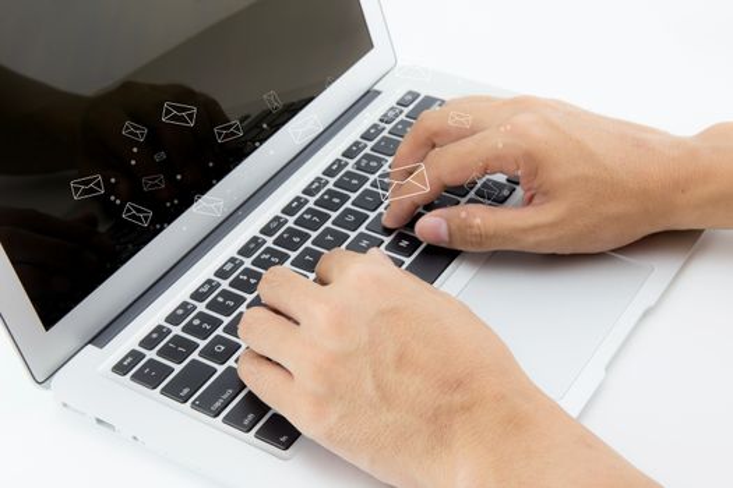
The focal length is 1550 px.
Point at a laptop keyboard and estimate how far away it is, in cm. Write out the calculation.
Location: (299, 247)
Edges: (165, 398), (441, 102)
Size in pixels = √((441 − 165)² + (398 − 102)²) = 405 px
True size ≈ 22.0 cm
Depth = focal length × true size ÷ size in pixels = 1550 × 22.0 ÷ 405 = 84.2 cm
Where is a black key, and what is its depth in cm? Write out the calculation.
Location: (189, 381)
Edges: (168, 396), (210, 366)
Size in pixels = √((210 − 168)² + (396 − 366)²) = 52 px
True size ≈ 2.6 cm
Depth = focal length × true size ÷ size in pixels = 1550 × 2.6 ÷ 52 = 77.5 cm
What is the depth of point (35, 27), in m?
0.770
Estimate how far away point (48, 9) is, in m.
0.776
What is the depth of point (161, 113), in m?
0.840
